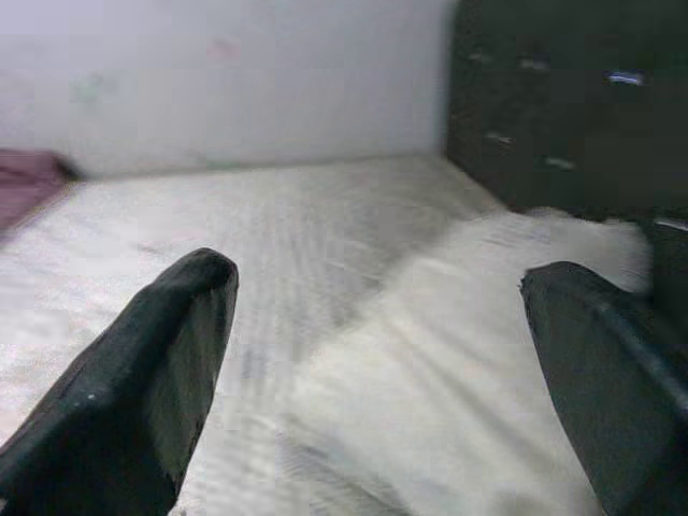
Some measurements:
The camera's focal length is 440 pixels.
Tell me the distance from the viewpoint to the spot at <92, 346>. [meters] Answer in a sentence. Looking through the camera, the spot at <92, 346> is about 0.065 meters away.
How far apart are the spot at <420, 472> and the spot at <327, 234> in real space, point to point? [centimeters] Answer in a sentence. Measured point to point, the spot at <420, 472> and the spot at <327, 234> are 67.1 centimeters apart.
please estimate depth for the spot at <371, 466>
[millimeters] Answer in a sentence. From where the picture was taken, the spot at <371, 466> is about 405 millimeters away.
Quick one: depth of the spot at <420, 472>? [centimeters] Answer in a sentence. The spot at <420, 472> has a depth from the camera of 37.4 centimeters.
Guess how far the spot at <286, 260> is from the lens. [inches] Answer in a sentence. From the lens, the spot at <286, 260> is about 35.4 inches away.
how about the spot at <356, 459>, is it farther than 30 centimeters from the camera yes
